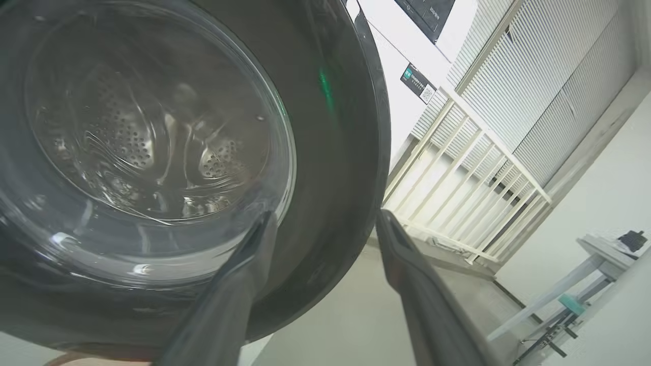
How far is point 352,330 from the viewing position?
851 millimetres

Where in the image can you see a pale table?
[605,249]

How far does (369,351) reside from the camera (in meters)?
0.80

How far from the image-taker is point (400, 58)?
0.31 m

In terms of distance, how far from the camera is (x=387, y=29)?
0.951ft

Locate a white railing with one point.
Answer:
(457, 167)

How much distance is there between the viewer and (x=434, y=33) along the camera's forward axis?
32.1 cm

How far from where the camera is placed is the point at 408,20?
0.979 feet

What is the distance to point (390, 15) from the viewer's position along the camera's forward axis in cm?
28.6
